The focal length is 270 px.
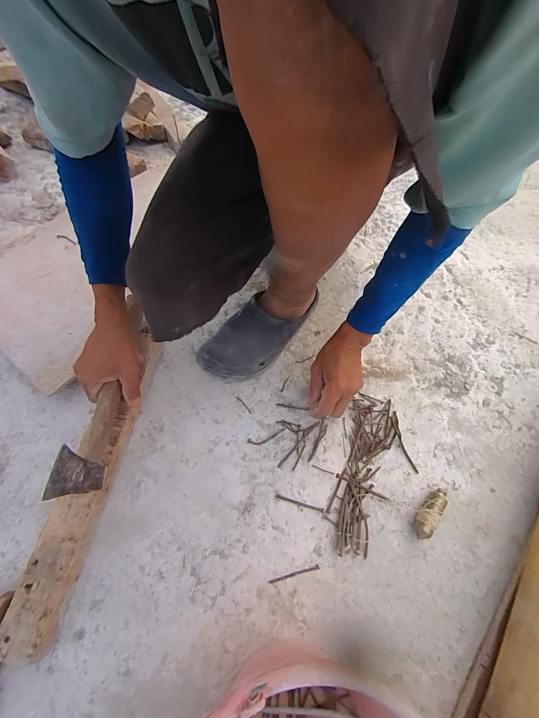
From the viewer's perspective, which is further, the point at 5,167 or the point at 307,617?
the point at 5,167

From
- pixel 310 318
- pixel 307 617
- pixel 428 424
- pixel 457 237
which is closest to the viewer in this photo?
pixel 457 237

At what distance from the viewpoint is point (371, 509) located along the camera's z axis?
429mm

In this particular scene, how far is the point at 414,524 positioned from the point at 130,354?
495 millimetres

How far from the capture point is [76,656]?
0.344 m

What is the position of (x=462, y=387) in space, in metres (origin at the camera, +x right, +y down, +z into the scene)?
(0.361, 0.053, 0.511)

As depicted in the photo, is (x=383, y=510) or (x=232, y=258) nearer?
(x=232, y=258)

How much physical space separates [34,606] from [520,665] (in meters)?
0.569

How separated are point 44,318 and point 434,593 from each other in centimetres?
76.2

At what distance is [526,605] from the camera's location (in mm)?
335

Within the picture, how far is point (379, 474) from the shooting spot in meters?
0.451

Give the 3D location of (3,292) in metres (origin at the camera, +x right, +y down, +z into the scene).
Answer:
(-0.493, -0.124, 0.506)

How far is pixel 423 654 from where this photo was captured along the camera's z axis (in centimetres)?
35.9

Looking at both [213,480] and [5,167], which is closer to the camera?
[213,480]

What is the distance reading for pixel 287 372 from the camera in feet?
1.680

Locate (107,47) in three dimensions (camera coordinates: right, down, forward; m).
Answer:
(-0.135, -0.258, 0.227)

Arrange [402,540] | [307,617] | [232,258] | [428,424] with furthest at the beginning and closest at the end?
[428,424] > [402,540] > [307,617] > [232,258]

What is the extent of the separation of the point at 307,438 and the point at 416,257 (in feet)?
1.023

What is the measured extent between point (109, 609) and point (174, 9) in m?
0.628

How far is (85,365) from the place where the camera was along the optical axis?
38.4 centimetres

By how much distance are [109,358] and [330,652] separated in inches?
19.12

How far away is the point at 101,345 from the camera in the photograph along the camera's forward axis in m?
0.385

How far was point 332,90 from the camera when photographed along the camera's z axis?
11.7 centimetres
